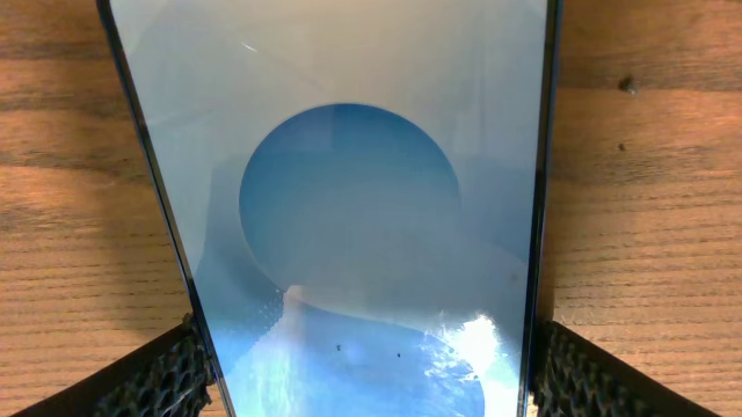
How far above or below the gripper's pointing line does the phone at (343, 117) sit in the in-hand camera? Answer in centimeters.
up by 5.6
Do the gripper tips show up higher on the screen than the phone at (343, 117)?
no
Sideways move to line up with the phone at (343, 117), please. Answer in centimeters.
left by 0.5
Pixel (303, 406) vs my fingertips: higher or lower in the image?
lower
